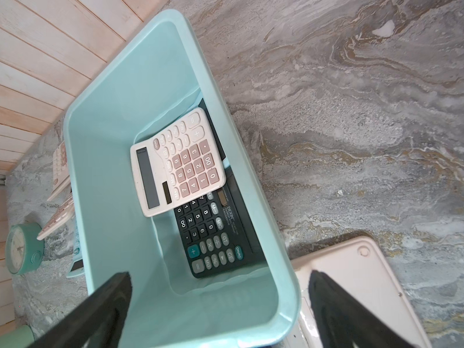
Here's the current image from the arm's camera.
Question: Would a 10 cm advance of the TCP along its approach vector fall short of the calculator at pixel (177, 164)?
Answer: yes

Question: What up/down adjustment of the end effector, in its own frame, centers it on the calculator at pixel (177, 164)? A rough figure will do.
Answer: 4 cm down

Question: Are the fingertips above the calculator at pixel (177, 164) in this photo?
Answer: no

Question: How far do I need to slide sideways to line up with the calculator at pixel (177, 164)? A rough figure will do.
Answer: 7 cm to the left

